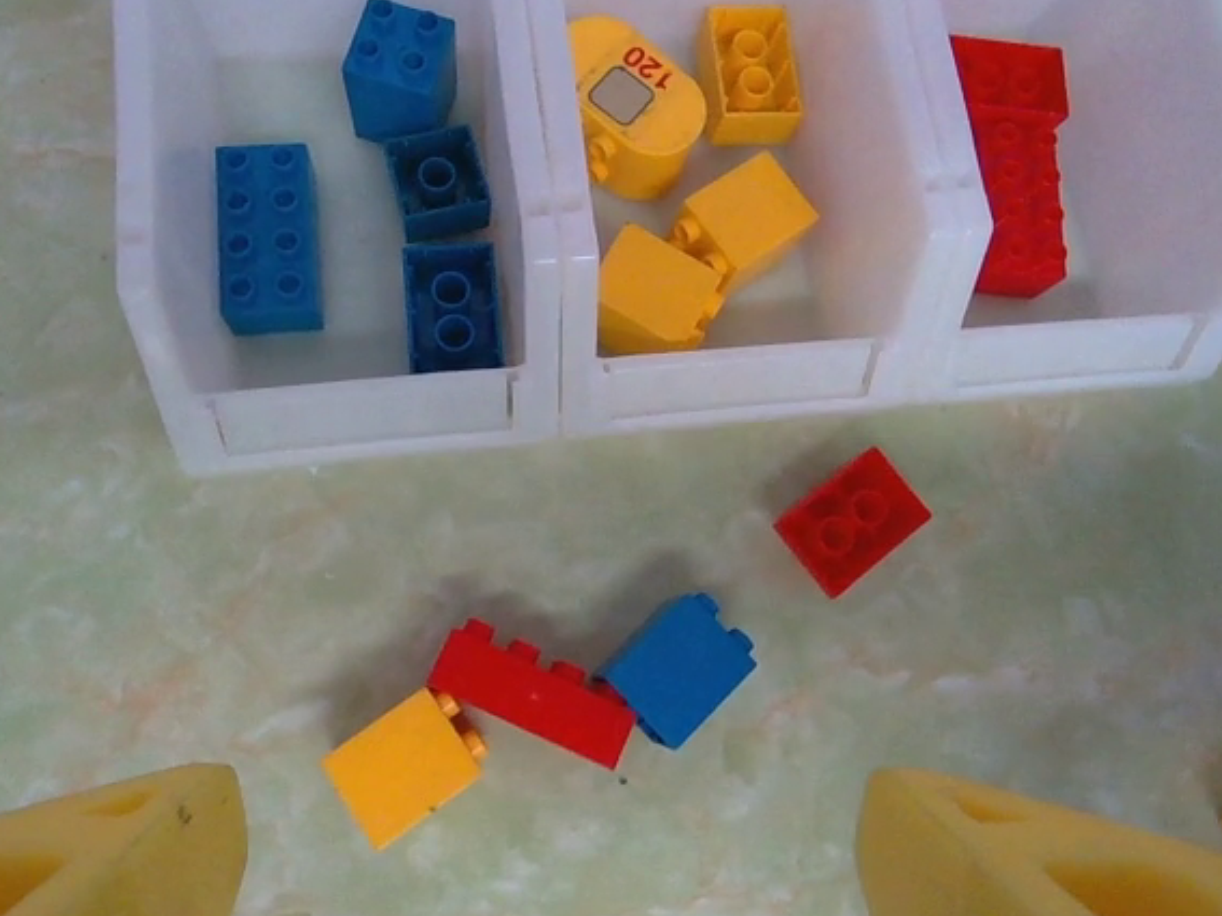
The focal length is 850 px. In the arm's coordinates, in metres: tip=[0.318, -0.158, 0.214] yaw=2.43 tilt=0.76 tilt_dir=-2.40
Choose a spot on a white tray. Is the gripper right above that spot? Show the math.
White tray: at (542, 397)
Going straight down, the gripper lands at: (490, 721)
Error right in the picture: about 0.014 m
Error up in the picture: about 0.099 m
Picture right, in the arm's axes = (cos(yaw), sin(yaw)) = (cos(2.43), sin(2.43)) = (-0.757, 0.653)
Picture up, in the arm's axes = (-sin(yaw), cos(yaw)) = (-0.653, -0.757)
Move = error right * picture right + error up * picture up = 0.014 * (-0.757, 0.653) + 0.099 * (-0.653, -0.757) = (-0.075, -0.066) m
Target = tip + move = (0.318, -0.158) + (-0.075, -0.066) = (0.243, -0.224) m
Distance to move = sqrt((-0.075)^2 + (-0.066)^2) = 0.100 m
Lined up (within 0.02 m)? 0.100 >= 0.02, so no
